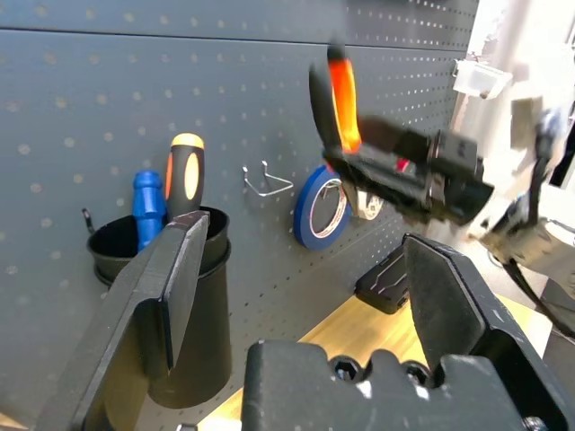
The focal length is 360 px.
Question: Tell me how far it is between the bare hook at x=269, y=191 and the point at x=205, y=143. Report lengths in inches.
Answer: ~3.8 inches

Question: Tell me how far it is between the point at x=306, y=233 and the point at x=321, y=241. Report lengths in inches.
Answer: ~1.6 inches

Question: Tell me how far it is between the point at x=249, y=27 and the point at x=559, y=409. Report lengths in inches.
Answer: ~12.8 inches

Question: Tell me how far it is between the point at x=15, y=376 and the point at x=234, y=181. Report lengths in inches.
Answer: ~8.6 inches

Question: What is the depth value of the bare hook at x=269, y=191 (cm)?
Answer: ~37.5 centimetres

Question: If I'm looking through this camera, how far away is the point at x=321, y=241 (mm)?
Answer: ~458 millimetres

